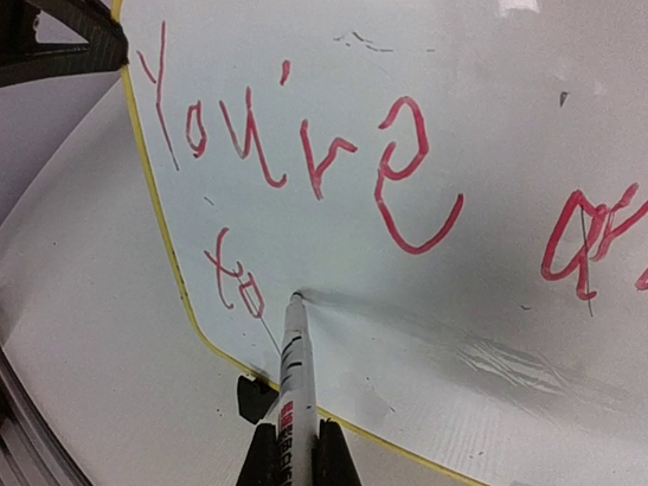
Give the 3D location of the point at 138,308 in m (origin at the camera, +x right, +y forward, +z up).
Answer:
(-0.149, 0.302, -0.054)

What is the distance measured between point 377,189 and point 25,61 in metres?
0.151

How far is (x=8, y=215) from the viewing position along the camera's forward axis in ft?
1.422

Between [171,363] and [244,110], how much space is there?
0.214m

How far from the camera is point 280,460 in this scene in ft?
0.260

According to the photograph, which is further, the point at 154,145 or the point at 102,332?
the point at 102,332

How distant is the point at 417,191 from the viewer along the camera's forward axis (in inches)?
4.12

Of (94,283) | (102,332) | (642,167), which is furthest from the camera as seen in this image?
(94,283)

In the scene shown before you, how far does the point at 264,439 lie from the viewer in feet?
0.271

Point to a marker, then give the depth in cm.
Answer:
(288, 387), 10.5 cm

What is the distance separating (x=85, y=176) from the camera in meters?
0.411

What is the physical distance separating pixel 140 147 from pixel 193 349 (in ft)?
0.521

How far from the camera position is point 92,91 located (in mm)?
501

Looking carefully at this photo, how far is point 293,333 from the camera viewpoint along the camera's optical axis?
13.1cm

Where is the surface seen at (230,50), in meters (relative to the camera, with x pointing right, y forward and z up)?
(-0.028, 0.112, 0.058)

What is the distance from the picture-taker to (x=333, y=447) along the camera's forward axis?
0.079m

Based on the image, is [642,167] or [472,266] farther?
[472,266]

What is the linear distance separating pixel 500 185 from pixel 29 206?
1.756 feet
